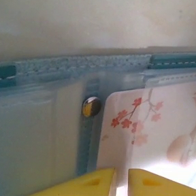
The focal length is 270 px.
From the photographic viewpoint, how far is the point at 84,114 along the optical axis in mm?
80

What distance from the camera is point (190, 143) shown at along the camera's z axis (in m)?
0.110

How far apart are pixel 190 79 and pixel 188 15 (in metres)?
0.022

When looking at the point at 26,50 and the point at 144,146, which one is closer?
the point at 26,50

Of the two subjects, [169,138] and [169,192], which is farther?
[169,138]

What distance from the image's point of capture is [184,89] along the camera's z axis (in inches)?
3.66

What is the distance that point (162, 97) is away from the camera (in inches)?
3.52

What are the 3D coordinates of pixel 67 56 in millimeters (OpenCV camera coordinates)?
(-8, -12, 74)

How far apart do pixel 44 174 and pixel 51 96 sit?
0.025m

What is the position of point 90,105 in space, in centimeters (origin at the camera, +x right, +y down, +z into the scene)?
(-0.2, 0.2, 8.0)

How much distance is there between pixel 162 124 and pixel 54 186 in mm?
42

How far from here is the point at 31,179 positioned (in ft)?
0.263

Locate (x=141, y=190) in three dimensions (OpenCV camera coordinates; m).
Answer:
(0.012, 0.025, 0.074)

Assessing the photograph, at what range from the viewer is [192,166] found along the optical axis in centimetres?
11.9

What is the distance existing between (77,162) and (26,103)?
29 millimetres

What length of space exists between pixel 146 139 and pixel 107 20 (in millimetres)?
45

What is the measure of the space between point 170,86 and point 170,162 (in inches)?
1.42

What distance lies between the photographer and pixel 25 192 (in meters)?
0.081

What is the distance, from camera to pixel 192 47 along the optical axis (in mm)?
94

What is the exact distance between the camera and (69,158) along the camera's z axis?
8.5 cm
